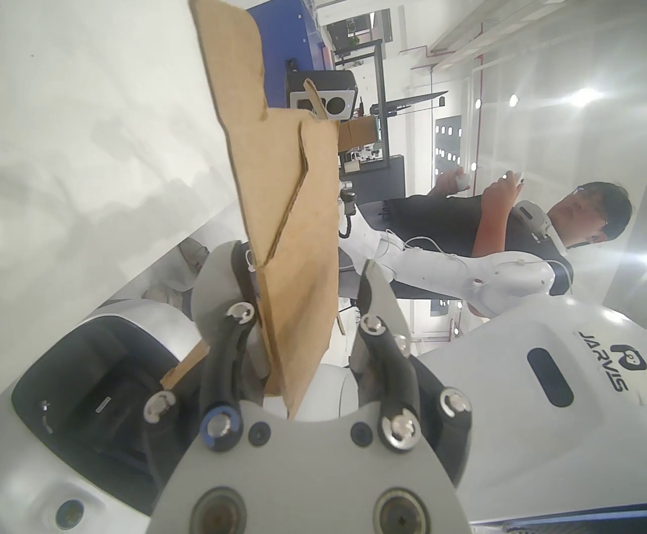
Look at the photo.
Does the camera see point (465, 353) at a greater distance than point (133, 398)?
no
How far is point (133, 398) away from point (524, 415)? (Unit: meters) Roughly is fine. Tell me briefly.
It comes to 0.82 m.
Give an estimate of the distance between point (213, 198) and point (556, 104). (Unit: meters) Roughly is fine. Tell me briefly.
6.54 m or so.
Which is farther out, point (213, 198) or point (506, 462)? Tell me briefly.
Probably point (213, 198).
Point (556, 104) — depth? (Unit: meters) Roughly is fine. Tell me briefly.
Looks like 4.01 m.
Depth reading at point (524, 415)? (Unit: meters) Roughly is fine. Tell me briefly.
0.24 m from the camera.
